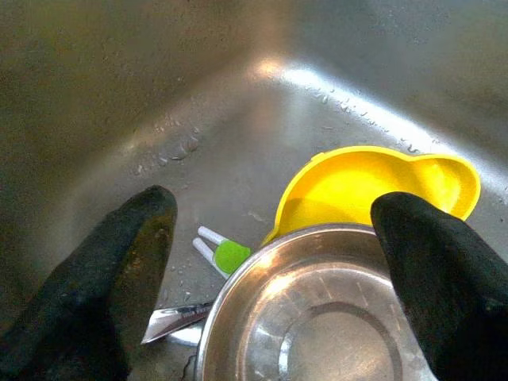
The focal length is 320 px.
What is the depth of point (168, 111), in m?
0.282
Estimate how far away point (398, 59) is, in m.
0.257
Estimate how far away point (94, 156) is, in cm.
24.5
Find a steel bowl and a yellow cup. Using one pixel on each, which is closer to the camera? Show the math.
Steel bowl: pixel (317, 318), depth ≈ 19.3 cm
Yellow cup: pixel (373, 186), depth ≈ 22.1 cm
Comparison: 19.3 < 22.1
Answer: steel bowl
